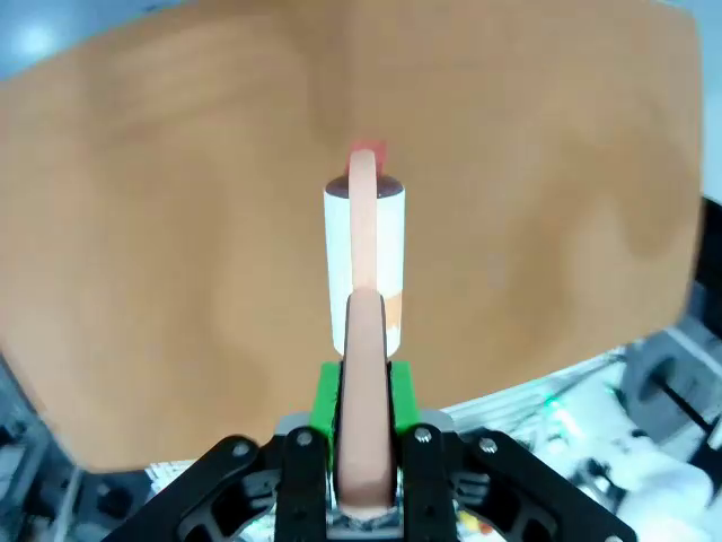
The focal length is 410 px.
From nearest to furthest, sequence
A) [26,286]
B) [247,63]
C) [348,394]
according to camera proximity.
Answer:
1. [348,394]
2. [247,63]
3. [26,286]

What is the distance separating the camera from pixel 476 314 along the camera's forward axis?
1.771ft

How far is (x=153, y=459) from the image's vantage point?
542mm

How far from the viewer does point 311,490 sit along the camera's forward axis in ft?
0.275

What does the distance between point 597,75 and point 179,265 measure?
0.577 metres

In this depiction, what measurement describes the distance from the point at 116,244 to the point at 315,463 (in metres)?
0.417

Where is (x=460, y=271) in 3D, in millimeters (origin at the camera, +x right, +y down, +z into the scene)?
(128, -7, 507)

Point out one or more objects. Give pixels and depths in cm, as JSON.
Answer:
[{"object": "lint roller", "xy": [363, 260], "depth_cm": 17.6}, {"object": "reddish-brown worktop", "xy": [170, 226], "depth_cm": 41.1}]

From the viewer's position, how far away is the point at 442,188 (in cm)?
45.7

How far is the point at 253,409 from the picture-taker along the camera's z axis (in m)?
0.534

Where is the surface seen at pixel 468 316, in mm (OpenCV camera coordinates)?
(148, 53, 539)

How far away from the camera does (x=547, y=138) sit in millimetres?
456

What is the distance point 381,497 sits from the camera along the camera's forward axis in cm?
9.9

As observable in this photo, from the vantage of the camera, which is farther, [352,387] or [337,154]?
[337,154]

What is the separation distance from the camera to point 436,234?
0.479 m

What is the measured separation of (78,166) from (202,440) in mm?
412

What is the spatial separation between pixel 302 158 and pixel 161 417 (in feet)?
1.328

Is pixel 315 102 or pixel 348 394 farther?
pixel 315 102
